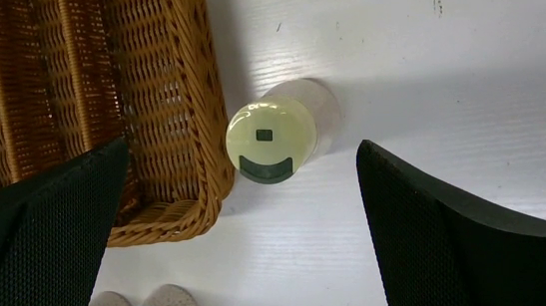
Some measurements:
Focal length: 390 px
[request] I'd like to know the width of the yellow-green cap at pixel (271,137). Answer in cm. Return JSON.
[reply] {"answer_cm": 5.2}
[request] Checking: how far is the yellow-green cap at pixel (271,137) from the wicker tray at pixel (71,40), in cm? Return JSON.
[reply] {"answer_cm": 19.3}
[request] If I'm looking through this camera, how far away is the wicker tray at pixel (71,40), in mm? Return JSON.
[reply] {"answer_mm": 309}
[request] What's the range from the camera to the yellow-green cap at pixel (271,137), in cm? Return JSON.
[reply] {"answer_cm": 21.4}
